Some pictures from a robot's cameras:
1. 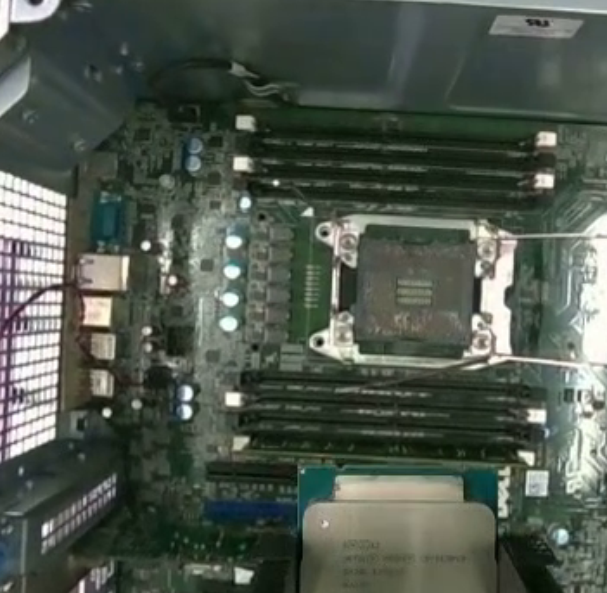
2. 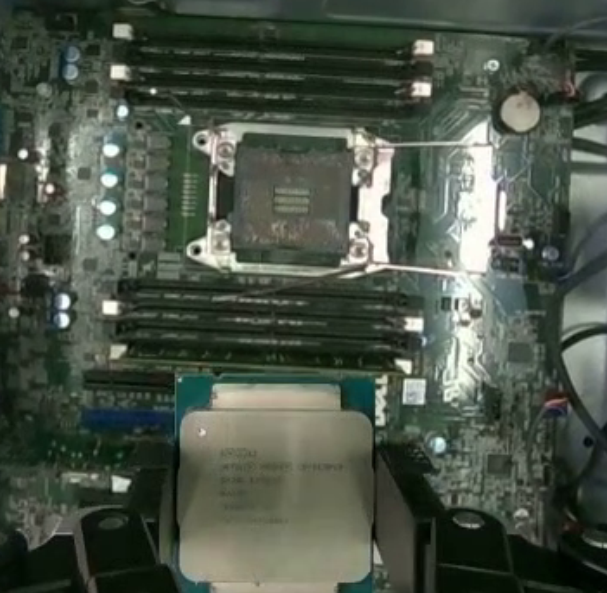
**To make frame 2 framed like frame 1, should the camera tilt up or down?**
up

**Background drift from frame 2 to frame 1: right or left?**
right

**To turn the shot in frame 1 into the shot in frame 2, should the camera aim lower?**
yes

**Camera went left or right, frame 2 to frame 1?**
left

